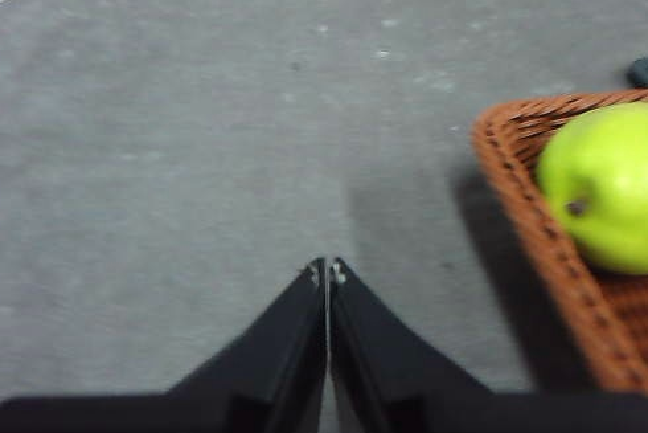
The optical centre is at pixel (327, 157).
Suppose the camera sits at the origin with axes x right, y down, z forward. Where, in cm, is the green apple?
(11.8, 0.7, 23.6)
